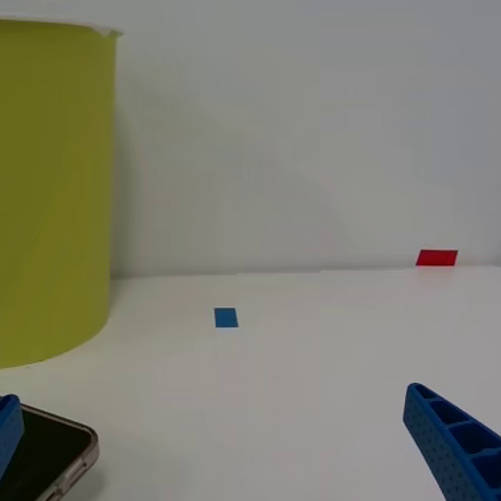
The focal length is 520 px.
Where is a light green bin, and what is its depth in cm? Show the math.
Pixel: (5, 187)
Edges: (9, 20), (9, 367)
Span in the image = 367 - 20 = 347 px
Actual span ≈ 23.0 cm
Distance = focal length × actual span / span in the image = 520 × 23.0 / 347 = 34.5 cm
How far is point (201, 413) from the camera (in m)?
0.319
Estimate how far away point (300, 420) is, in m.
0.313
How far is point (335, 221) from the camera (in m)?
0.545
